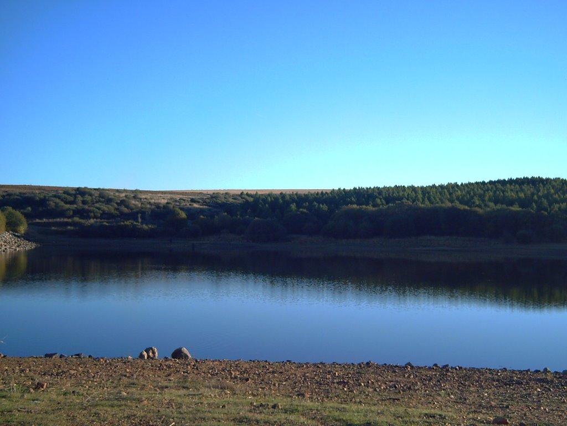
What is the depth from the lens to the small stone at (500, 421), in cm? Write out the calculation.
Edges: (492, 420), (509, 422)
Real size parallel to the image plane ≈ 19.2 cm
Apparent size = √((509 - 492)² + (422 - 420)²) = 17 px
Focal length ≈ 550 px
Depth = focal length × real size / apparent size = 550 × 19.2 / 17 = 621.2 cm
